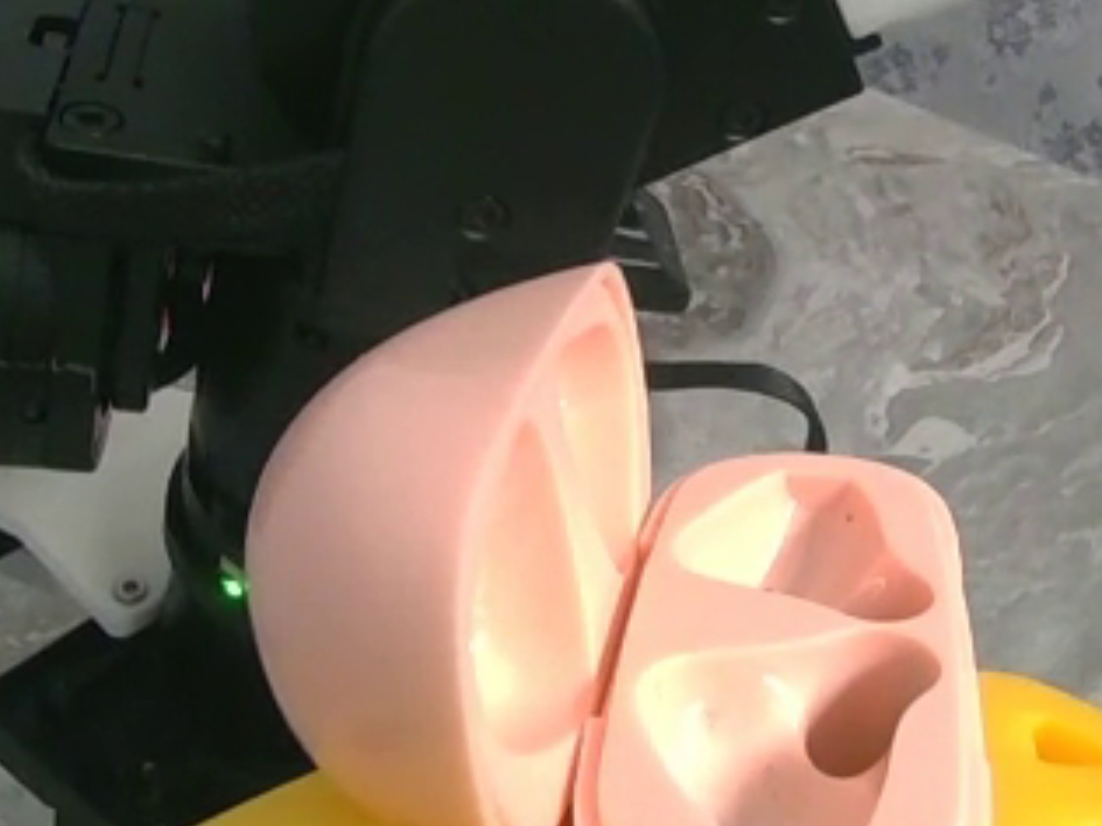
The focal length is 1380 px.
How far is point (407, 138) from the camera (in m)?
0.154
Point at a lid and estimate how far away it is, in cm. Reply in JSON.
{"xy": [442, 533], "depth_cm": 6.0}
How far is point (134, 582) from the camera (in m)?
0.243
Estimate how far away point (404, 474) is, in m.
0.063
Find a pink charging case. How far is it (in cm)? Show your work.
Pixel: (722, 673)
Endpoints: (271, 679), (974, 679)
Apparent span = 974 − 271 = 703 px
Actual span ≈ 3.6 cm
Distance from the camera = focal length × actual span ÷ apparent span = 1380 × 3.6 ÷ 703 = 7.1 cm
